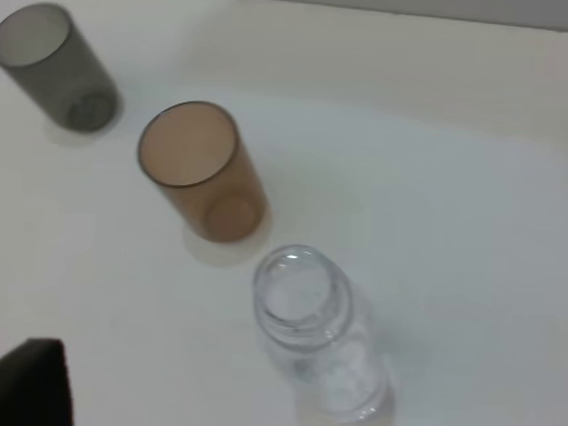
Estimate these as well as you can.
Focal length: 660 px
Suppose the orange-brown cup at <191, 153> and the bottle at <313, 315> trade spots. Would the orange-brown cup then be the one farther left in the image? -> No
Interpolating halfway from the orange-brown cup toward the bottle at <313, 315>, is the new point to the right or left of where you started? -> Right
